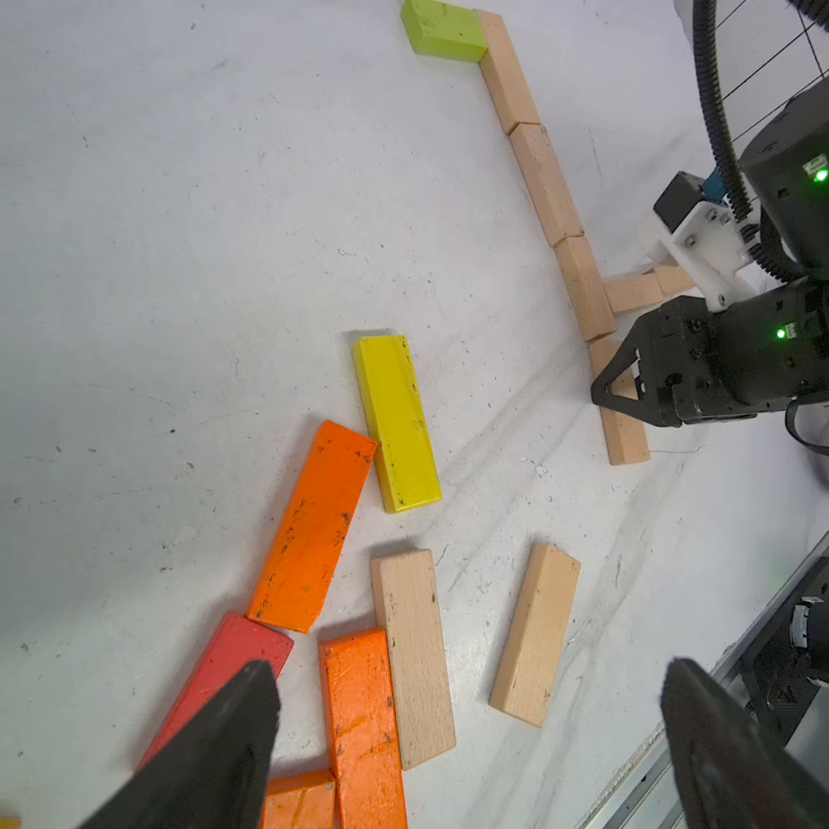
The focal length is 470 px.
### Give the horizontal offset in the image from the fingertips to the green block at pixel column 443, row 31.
0.011 m to the left

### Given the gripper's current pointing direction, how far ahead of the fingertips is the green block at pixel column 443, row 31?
0.347 m

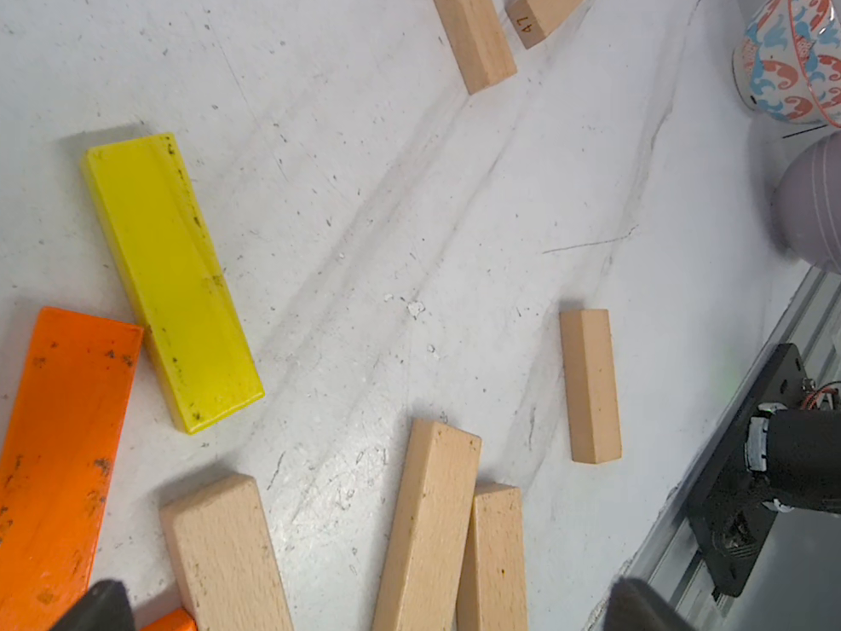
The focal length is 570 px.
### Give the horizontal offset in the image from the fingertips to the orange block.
0.084 m to the left

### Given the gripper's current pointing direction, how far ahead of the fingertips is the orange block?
0.054 m

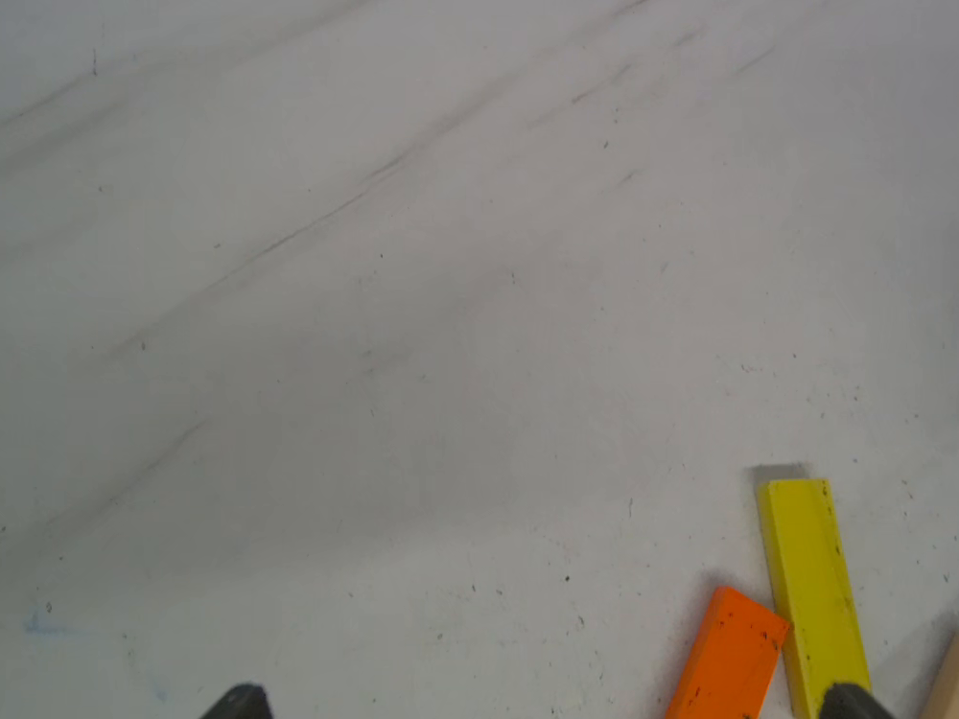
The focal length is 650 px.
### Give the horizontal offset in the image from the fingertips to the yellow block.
0.116 m to the right

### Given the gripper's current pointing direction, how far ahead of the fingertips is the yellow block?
0.131 m

